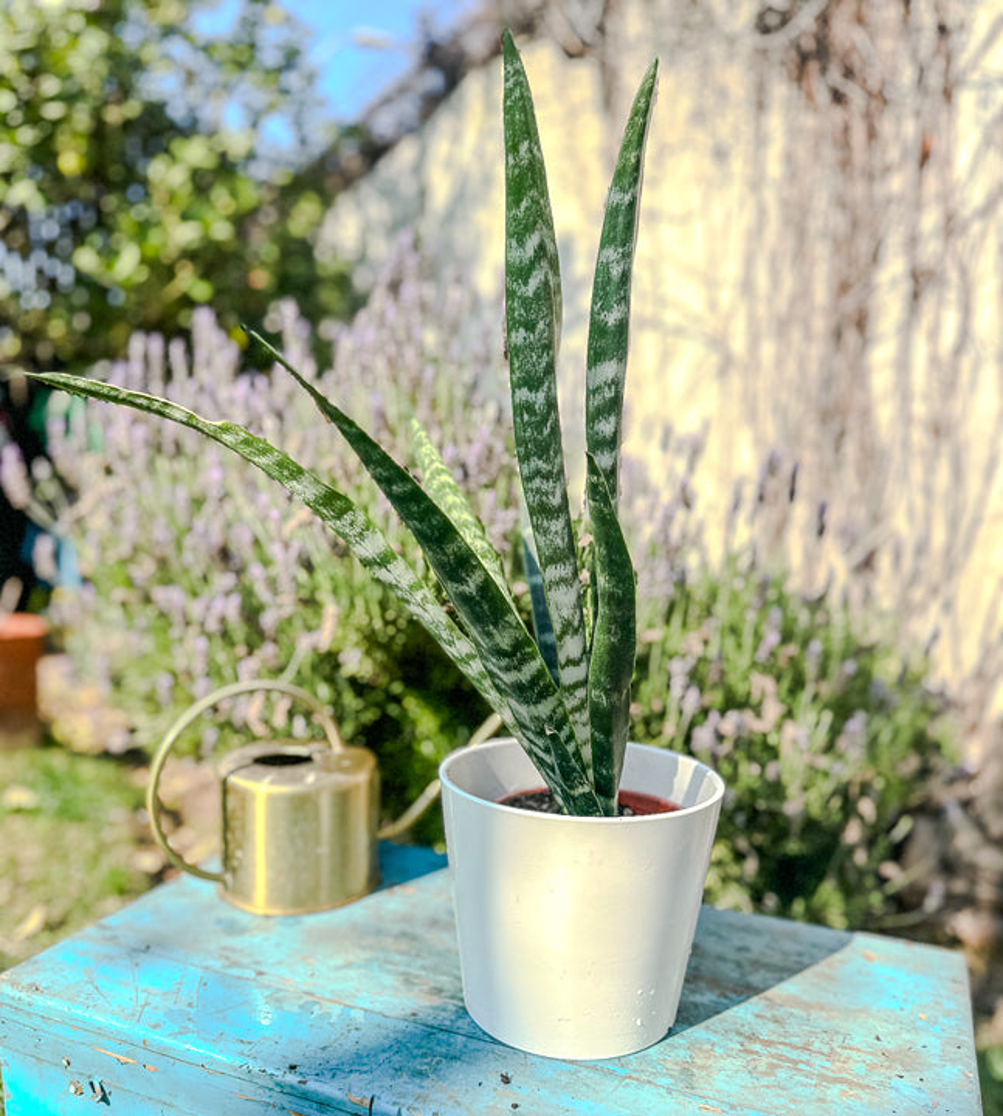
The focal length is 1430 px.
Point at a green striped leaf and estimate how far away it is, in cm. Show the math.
Location: (541, 380)
Endpoints: (510, 39), (585, 758)
Apparent size = sqrt((585 - 510)^2 + (758 - 39)^2) = 723 px
Actual size ≈ 37.0 cm
Distance = focal length * actual size / apparent size = 1430 * 37.0 / 723 = 73.2 cm
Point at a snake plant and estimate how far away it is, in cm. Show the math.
Location: (439, 516)
Endpoints: (507, 33), (563, 808)
Apparent size = sqrt((563 - 507)^2 + (808 - 33)^2) = 777 px
Actual size ≈ 40.3 cm
Distance = focal length * actual size / apparent size = 1430 * 40.3 / 777 = 74.2 cm
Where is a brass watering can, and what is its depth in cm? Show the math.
Location: (286, 816)
Endpoints: (196, 704), (354, 896)
Apparent size = sqrt((354 - 196)^2 + (896 - 704)^2) = 249 px
Actual size ≈ 16.1 cm
Distance = focal length * actual size / apparent size = 1430 * 16.1 / 249 = 92.5 cm
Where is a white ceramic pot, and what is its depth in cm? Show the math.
Location: (575, 901)
Endpoints: (575, 1056), (628, 746)
Apparent size = sqrt((628 - 575)^2 + (1056 - 746)^2) = 314 px
Actual size ≈ 17.0 cm
Distance = focal length * actual size / apparent size = 1430 * 17.0 / 314 = 77.4 cm
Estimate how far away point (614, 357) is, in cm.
75.2
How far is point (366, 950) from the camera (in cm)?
88.5
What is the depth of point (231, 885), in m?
0.937
